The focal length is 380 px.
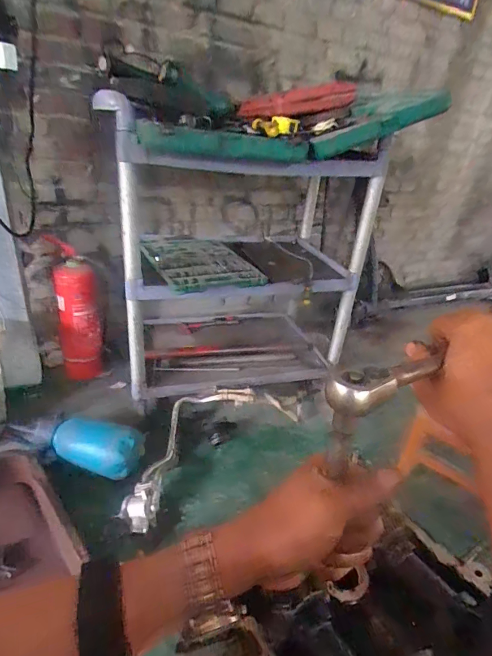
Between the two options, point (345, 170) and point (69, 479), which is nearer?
point (69, 479)

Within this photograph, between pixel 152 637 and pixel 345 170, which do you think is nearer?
pixel 152 637

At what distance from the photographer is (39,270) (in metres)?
1.190

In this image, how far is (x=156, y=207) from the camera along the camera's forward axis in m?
1.346

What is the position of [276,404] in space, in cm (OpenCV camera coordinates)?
(9.3, 23.4, 117.3)

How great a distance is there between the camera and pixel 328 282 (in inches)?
45.74

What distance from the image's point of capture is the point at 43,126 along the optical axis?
3.088ft

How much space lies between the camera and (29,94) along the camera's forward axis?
2.782 feet

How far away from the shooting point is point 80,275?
116.9cm

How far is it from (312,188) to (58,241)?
83.8 centimetres

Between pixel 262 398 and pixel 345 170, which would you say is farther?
pixel 262 398

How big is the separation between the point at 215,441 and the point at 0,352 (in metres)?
0.658

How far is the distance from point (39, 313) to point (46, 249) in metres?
0.233

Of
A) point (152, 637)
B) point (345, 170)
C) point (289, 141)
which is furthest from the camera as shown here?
point (345, 170)

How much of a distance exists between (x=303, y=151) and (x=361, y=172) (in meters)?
0.196

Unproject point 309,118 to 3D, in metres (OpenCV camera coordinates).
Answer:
(0.169, -0.562, 1.022)

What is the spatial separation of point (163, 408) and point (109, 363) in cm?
24.7

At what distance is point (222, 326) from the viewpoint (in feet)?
4.986

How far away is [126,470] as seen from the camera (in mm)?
942

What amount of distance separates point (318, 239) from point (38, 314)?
1104 mm

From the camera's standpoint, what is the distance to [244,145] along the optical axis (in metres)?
0.848

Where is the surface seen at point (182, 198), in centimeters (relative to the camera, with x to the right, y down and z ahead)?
(-22.0, -45.2, 132.7)

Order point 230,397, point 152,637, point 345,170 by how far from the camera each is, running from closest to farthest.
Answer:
1. point 152,637
2. point 345,170
3. point 230,397
